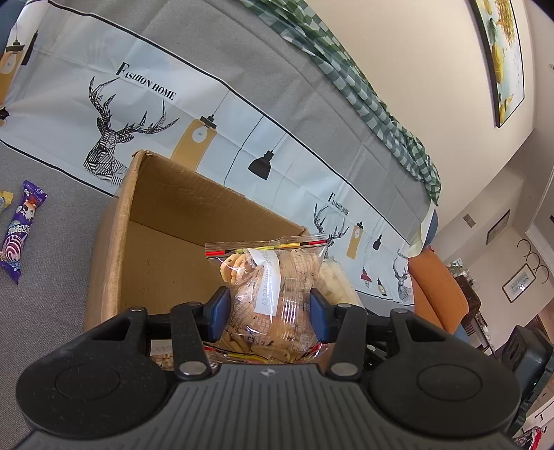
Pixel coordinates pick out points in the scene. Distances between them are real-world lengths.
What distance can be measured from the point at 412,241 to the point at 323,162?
83.4cm

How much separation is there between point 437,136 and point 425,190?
0.899ft

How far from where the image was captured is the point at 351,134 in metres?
0.659

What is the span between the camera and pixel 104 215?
26.4 centimetres

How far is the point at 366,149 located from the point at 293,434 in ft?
2.593

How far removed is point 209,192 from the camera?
0.993 feet

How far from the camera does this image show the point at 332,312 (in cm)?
11.0

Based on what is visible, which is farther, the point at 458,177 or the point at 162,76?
the point at 458,177

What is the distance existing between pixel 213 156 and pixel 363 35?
0.610 metres

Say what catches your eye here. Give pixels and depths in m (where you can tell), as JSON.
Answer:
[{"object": "grey sofa seat", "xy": [45, 312]}, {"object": "open cardboard box", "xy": [165, 225], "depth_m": 0.319}]

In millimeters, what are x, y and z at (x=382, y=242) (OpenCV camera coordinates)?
(466, 44, 992)

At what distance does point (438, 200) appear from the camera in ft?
4.490

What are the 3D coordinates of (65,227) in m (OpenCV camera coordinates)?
(-0.247, -0.005, 0.240)

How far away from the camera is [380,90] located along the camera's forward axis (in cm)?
73.3

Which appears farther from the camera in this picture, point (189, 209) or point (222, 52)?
point (222, 52)

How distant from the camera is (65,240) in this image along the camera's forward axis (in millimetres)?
232

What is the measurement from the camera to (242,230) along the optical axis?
1.205 ft
